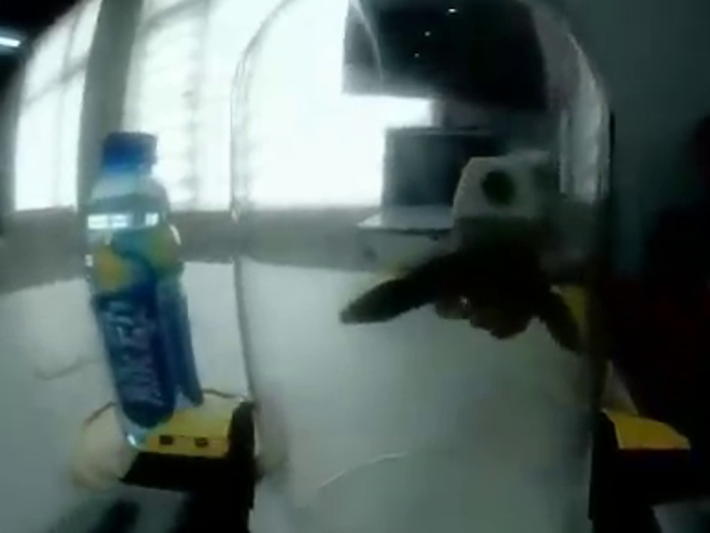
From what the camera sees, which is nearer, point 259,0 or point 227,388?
point 227,388

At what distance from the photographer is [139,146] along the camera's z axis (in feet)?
0.68

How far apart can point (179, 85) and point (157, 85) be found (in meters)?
0.20

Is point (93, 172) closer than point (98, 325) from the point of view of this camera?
No

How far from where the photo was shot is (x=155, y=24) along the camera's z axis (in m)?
1.81

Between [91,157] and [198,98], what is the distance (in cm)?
106.4

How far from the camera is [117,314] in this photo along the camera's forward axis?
0.20 meters

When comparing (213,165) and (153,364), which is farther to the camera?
(213,165)

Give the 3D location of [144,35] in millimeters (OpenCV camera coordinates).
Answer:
(-1370, -1359, 1850)

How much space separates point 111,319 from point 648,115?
140.3 cm

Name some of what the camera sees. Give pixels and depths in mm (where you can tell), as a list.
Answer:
- blue Mizone bottle (137,297): 205 mm
- clear glass dome cover (419,297)

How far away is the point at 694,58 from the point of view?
79.8cm

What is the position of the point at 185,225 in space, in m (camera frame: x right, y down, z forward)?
(-0.869, -0.192, 1.852)

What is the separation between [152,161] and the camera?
0.22m

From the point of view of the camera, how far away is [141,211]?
8.00 inches

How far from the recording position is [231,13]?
1612 millimetres

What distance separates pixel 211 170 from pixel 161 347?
171.7 cm

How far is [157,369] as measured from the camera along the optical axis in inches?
8.48
